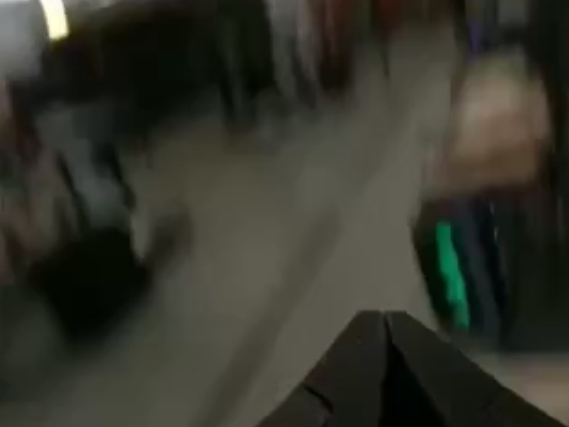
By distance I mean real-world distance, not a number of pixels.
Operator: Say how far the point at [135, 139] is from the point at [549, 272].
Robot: approximately 3.28 meters
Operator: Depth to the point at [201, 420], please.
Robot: approximately 2.44 meters
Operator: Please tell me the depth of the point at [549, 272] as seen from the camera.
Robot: approximately 1.63 meters
